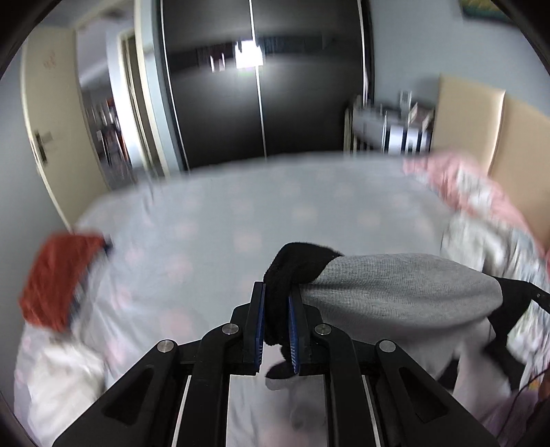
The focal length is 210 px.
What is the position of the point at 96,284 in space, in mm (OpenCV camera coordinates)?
(-476, 125, 409)

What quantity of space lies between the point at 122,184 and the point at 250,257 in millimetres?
2323

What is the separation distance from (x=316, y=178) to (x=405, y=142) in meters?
0.700

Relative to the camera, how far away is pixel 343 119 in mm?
1430

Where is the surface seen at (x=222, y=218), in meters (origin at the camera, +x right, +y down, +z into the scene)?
(-0.147, -0.052, 0.578)

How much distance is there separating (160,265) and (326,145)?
1.513 metres

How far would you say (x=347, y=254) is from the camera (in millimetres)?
458

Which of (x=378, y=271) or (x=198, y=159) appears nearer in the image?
(x=378, y=271)

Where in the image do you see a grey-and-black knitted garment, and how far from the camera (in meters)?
[396, 293], 0.133 meters

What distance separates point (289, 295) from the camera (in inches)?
4.14

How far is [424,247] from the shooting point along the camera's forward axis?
1.477 feet

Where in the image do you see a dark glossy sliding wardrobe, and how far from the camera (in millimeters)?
(262, 79), 1195 millimeters

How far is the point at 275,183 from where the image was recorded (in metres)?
0.707

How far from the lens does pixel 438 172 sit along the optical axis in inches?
24.90

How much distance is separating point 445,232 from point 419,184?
31.7 cm

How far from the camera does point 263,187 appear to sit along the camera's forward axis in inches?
26.96

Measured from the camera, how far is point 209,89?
118.1cm

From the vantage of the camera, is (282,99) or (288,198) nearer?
(288,198)

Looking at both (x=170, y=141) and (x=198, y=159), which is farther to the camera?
(x=198, y=159)

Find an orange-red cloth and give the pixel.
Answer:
(59, 279)
